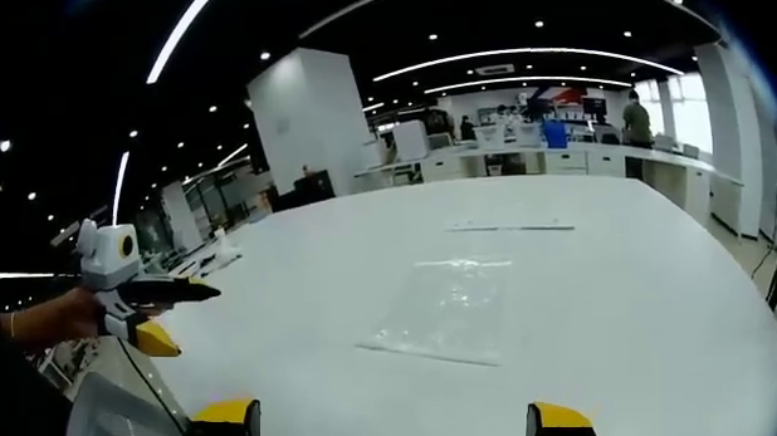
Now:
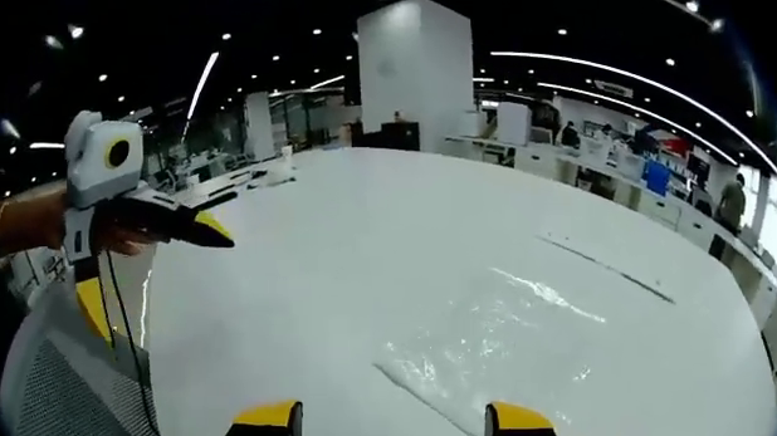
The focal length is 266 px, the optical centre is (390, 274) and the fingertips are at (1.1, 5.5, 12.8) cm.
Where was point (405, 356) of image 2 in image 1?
[377, 331]
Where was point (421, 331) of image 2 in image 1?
[380, 315]
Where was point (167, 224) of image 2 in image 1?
[169, 293]
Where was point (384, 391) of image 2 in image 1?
[371, 355]
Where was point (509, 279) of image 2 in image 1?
[431, 265]
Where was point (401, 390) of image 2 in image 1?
[382, 350]
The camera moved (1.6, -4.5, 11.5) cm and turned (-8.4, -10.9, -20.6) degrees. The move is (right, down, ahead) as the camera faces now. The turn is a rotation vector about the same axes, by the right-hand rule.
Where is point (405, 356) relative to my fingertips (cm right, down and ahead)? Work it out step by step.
In image 1: (377, 331)
Lens distortion: small
Without the rotation = (377, 331) rotated by (8.4, 10.9, 20.6) degrees = (415, 293)
Disparity in y = 293 − 356 = -63 px
Pixels from centre = 293 − 274 = 19 px
Depth = (focal length × move down − pixels from centre × move ahead) ÷ disparity = (266 × (-4.5) − 19 × 11.5) ÷ (-63) = (-1197 − 218.5) ÷ (-63) = -1415.5 ÷ (-63) = 22.5 cm
Right of the camera ≈ 1.3 cm
Down from the camera ≈ 7.2 cm
From the fingertips = (right, down, depth) − fingertips = (1.3, 7.2, 22.5) − (1.1, 5.5, 12.8) = (0.2, 1.7, 9.7) cm
Is that point where the fingertips would close? no
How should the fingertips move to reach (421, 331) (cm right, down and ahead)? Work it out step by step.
In image 1: (380, 315)
Lens distortion: small
Without the rotation = (380, 315) rotated by (8.4, 10.9, 20.6) degrees = (423, 279)
Disparity in y = 279 − 331 = -52 px
Pixels from centre = 279 − 274 = 5 px
Depth = (focal length × move down − pixels from centre × move ahead) ÷ disparity = (266 × (-4.5) − 5 × 11.5) ÷ (-52) = (-1197 − 57.5) ÷ (-52) = -1254.5 ÷ (-52) = 24.1 cm
Right of the camera = (x − centre x) × depth ÷ focal length = (421 − 390) × 24.1 ÷ 266 = 2.8 cm
Down from the camera = (y − centre y) × depth ÷ focal length = (331 − 274) × 24.1 ÷ 266 = 5.2 cm
From the fingertips = (right, down, depth) − fingertips = (2.8, 5.2, 24.1) − (1.1, 5.5, 12.8) = (1.7, -0.3, 11.3) cm
Is that point where the fingertips would close? no
